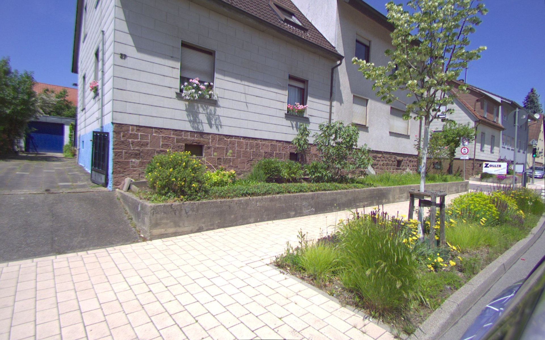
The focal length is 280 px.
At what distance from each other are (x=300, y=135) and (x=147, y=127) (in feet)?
17.7

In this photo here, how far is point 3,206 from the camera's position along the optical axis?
16.4ft

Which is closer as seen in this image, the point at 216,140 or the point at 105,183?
the point at 105,183

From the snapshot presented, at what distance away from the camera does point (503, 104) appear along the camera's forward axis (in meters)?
28.9

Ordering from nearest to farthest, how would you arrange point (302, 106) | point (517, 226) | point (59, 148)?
point (517, 226), point (302, 106), point (59, 148)

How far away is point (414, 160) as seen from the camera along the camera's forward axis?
16623 mm

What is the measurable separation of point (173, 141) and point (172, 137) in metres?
0.11

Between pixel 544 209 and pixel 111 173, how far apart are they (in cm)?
1202

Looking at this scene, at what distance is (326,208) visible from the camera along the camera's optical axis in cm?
752

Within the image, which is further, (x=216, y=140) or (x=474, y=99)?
(x=474, y=99)

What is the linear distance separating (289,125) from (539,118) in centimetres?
4430

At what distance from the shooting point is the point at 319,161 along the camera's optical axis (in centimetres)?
993

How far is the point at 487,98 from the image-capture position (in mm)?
24861

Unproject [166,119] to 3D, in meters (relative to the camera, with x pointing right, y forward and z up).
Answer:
(-2.72, 7.50, 1.20)

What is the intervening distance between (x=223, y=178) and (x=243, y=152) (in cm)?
273

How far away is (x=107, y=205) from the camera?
5.87m

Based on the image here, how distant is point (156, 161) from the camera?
17.9 ft

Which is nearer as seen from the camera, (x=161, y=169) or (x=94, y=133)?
(x=161, y=169)

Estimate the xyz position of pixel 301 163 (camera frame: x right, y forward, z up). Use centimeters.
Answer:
(107, 932, 10)

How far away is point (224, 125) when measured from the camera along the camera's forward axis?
8589 mm

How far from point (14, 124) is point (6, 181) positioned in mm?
11946

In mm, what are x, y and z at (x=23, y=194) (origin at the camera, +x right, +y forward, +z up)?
(-4903, 5641, -535)

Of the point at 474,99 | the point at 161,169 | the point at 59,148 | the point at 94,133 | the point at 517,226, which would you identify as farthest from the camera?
the point at 474,99
